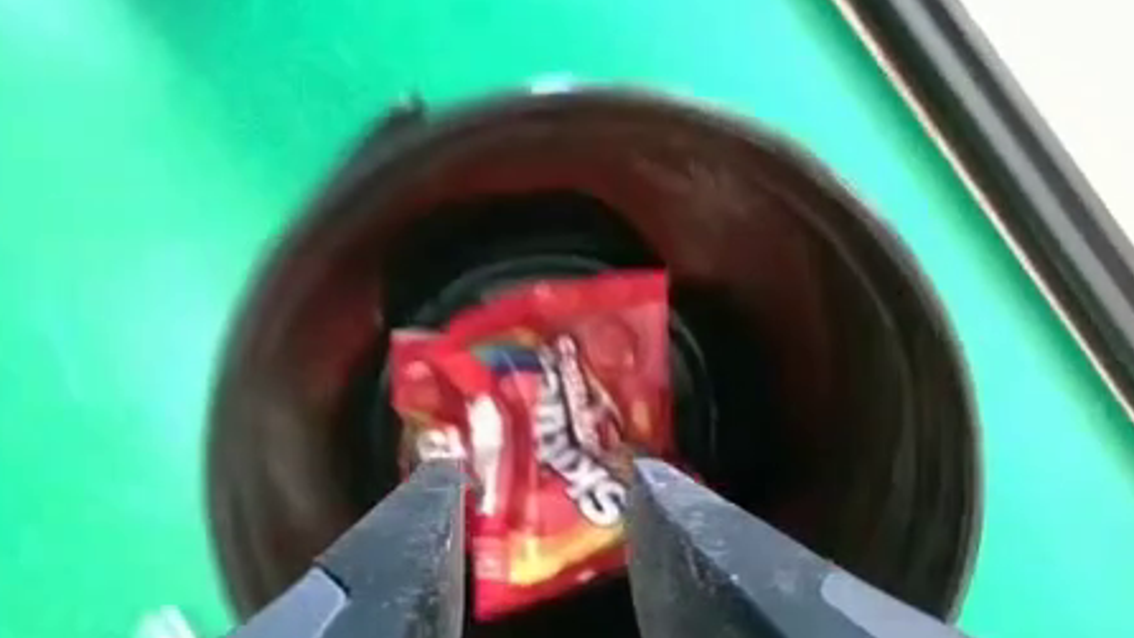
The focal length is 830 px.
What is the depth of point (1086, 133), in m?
0.266
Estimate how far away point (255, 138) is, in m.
0.270
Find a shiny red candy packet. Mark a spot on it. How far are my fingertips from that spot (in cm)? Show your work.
Where the fingertips would meet: at (567, 506), depth ≈ 10.9 cm
Shiny red candy packet: at (532, 387), depth ≈ 23.8 cm
Ahead = object depth - fingertip depth = 23.8 - 10.9 = 12.9 cm
Right of the fingertips ≈ 0.3 cm
Down from the fingertips ≈ -1.2 cm
Distance = √(ahead² + right² + down²) = √(12.9² + 0.3² + (-1.2)²) = 13.0 cm
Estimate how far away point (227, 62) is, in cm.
27.0
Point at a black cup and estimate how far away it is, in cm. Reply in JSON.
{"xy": [504, 191], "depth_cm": 20.2}
